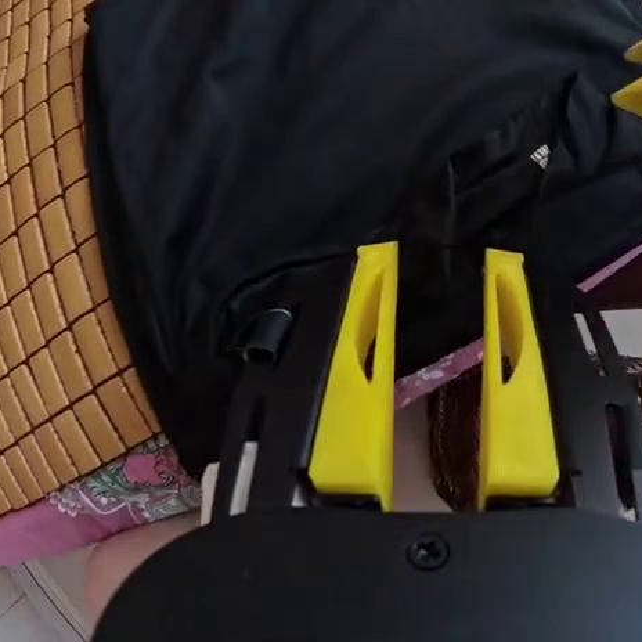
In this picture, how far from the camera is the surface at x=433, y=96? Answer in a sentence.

The range from the camera to the surface at x=433, y=96 is 0.241 m.

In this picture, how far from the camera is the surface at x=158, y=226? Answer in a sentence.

The range from the camera to the surface at x=158, y=226 is 0.248 m.

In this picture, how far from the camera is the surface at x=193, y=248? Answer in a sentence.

The range from the camera to the surface at x=193, y=248 is 0.250 m.

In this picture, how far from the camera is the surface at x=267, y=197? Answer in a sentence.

The range from the camera to the surface at x=267, y=197 is 0.249 m.

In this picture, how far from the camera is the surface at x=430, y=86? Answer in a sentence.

The range from the camera to the surface at x=430, y=86 is 0.241 m.

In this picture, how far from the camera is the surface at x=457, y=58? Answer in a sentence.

The range from the camera to the surface at x=457, y=58 is 0.239 m.

